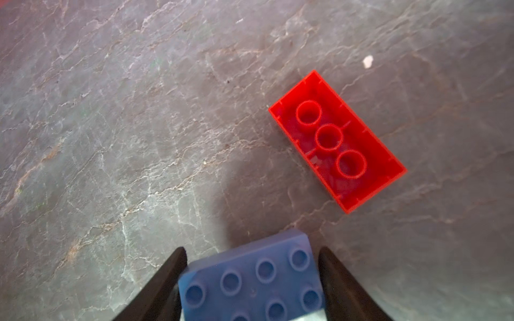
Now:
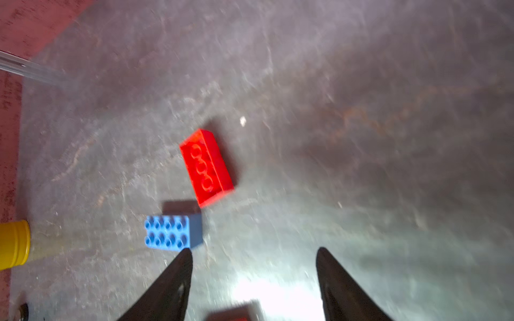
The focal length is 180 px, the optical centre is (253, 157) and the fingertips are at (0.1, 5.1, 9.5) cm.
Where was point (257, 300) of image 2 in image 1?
out of view
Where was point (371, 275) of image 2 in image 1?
out of view
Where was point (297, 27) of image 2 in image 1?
out of view
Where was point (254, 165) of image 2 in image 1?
[412, 125]
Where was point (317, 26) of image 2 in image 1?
out of view
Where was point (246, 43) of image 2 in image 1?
out of view
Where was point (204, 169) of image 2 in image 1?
[338, 141]
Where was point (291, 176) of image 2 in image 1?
[502, 128]
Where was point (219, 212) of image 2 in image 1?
[353, 222]
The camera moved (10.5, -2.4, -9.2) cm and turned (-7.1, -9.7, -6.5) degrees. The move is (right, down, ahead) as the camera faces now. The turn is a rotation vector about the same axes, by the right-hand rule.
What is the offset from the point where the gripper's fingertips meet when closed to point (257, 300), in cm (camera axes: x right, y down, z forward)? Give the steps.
Match in image 1: out of view, so can't triangulate
Depth by eye ≈ 16.3 cm
Right of the camera ≈ 0.3 cm
Down from the camera ≈ 12.2 cm
From the fingertips = (right, down, depth) − fingertips = (0.3, 12.2, 16.3) − (0.1, 5.1, 9.5) = (0.2, 7.1, 6.8) cm
If I closed now, would that point be between the fingertips? no
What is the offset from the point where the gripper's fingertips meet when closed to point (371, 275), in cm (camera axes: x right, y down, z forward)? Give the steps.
Match in image 1: out of view, so can't triangulate
Depth by eye ≈ 12.8 cm
Right of the camera ≈ 8.4 cm
Down from the camera ≈ 7.9 cm
From the fingertips = (right, down, depth) − fingertips = (8.4, 7.9, 12.8) − (0.1, 5.1, 9.5) = (8.3, 2.8, 3.3) cm
If I closed now, would that point be between the fingertips? no
